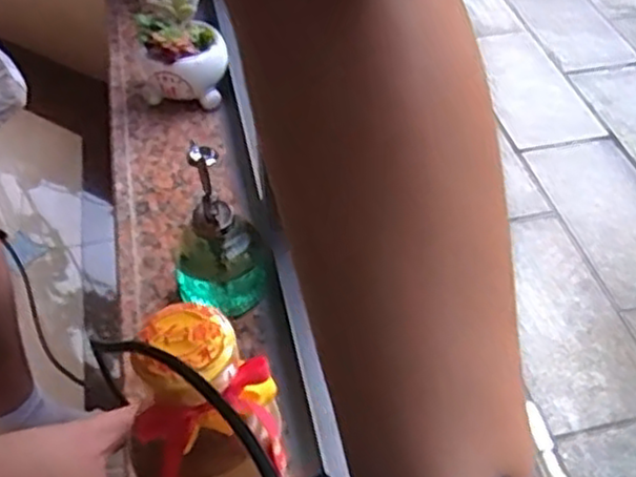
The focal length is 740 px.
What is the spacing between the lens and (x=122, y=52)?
0.885 meters

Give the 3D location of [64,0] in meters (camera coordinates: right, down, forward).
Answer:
(-0.440, -0.414, 1.291)

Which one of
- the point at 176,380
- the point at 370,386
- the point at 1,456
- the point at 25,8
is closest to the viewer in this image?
the point at 370,386

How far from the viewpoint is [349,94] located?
22.3 cm

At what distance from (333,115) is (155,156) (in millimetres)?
577

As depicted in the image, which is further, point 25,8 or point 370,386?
point 25,8

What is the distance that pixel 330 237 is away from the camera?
0.245 meters

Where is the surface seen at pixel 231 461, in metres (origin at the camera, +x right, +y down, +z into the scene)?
(-0.046, 0.119, 0.398)

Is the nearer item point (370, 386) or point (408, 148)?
point (408, 148)

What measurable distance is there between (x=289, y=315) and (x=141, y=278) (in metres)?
0.146

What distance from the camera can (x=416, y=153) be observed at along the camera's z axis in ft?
0.717

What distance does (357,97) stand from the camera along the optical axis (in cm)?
22.2

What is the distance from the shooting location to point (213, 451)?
399 millimetres

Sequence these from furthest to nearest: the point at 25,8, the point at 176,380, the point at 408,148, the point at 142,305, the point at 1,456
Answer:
1. the point at 25,8
2. the point at 142,305
3. the point at 1,456
4. the point at 176,380
5. the point at 408,148

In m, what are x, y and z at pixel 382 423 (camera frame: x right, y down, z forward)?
(0.022, 0.063, 0.252)

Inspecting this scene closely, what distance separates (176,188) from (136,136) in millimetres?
94

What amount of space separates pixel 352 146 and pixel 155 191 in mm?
541

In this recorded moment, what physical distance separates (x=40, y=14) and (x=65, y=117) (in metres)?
0.182

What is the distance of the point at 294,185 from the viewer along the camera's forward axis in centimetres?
25.3

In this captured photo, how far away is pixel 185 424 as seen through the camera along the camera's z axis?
14.02 inches

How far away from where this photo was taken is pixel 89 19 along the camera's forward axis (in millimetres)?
1310

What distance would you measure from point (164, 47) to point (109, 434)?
45.0cm

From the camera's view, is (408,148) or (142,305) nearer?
(408,148)
